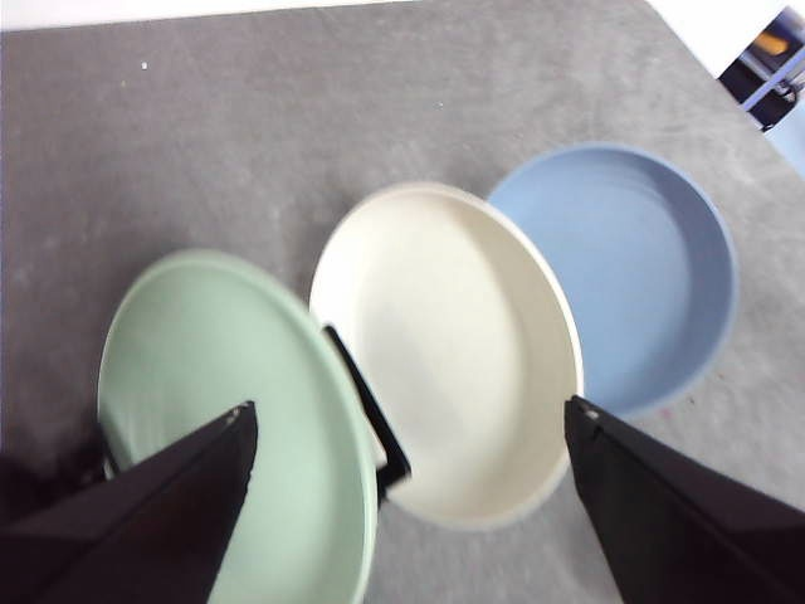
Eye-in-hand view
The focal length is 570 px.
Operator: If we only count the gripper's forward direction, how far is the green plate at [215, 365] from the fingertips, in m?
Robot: 0.151 meters
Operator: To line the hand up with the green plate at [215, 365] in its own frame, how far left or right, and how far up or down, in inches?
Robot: Left: 4.0 inches and down: 2.5 inches
